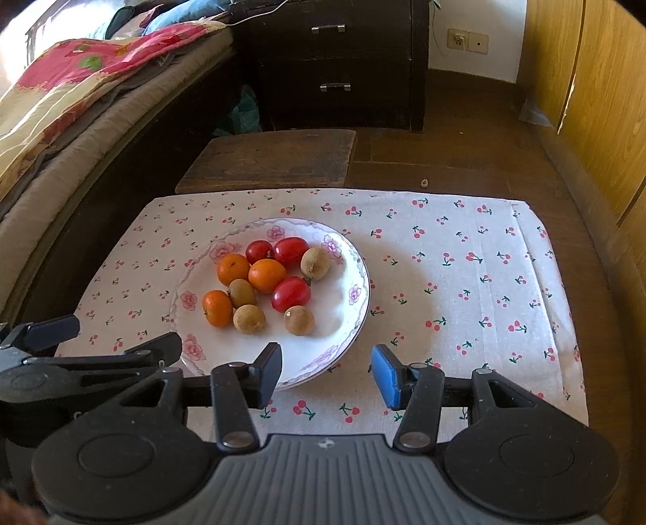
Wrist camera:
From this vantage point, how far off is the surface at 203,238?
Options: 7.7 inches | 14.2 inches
14.2 inches
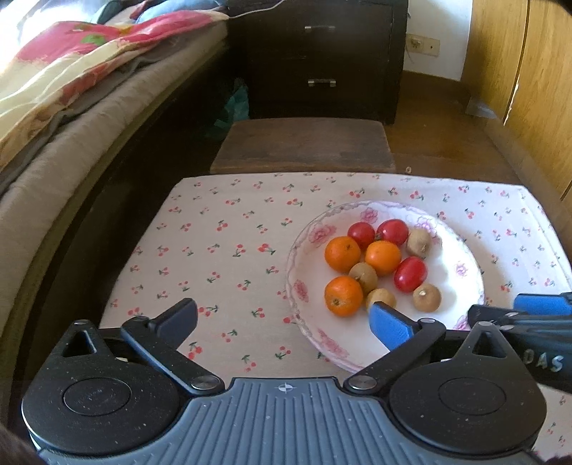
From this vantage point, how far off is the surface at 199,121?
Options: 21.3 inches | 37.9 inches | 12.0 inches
21.3 inches
